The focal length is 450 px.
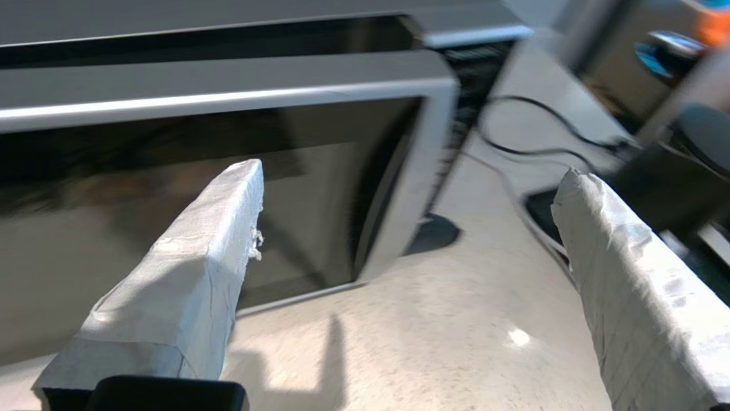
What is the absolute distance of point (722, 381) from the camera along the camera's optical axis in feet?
0.225

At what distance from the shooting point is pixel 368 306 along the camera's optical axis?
472 millimetres

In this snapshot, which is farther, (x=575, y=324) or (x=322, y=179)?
(x=575, y=324)

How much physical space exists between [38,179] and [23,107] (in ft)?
0.143

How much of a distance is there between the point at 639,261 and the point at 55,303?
35.0 centimetres

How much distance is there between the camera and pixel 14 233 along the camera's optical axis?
0.231 m

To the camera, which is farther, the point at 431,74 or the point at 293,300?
the point at 293,300

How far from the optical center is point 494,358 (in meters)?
0.465

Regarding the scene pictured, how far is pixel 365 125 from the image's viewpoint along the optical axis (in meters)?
0.249

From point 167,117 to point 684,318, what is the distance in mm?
198

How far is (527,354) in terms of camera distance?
475 mm

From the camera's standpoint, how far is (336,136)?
0.250m

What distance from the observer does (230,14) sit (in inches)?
9.19

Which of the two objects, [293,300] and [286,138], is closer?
[286,138]

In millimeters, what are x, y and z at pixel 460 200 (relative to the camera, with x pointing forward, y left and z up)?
(577, -121, 7)

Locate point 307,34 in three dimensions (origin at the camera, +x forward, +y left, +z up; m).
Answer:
(0.253, 0.033, 0.097)

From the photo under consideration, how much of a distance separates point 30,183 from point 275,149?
114 millimetres

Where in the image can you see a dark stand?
(544,205)
